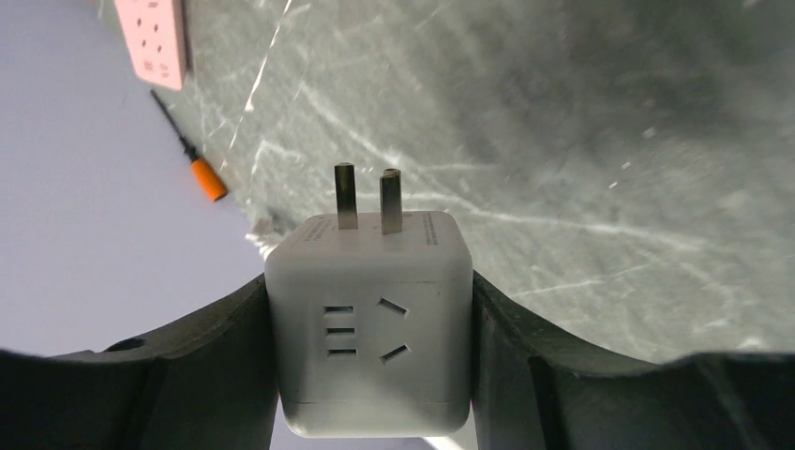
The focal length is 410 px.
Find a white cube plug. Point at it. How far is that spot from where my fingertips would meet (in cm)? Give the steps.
Where the fingertips would meet: at (379, 275), depth ≈ 14.9 cm
White cube plug: at (367, 281), depth ≈ 10.3 cm
Forward = object depth − fingertip depth = 10.3 − 14.9 = -4.6 cm
Right of the fingertips ≈ -0.1 cm
Down from the fingertips ≈ -0.4 cm
Straight-line distance = √(forward² + right² + down²) = √((-4.6)² + (-0.1)² + (-0.4)²) = 4.6 cm
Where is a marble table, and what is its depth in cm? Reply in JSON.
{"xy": [609, 141], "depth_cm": 15.1}
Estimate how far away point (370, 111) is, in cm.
24.6
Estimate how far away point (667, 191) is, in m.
0.146
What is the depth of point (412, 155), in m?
0.242
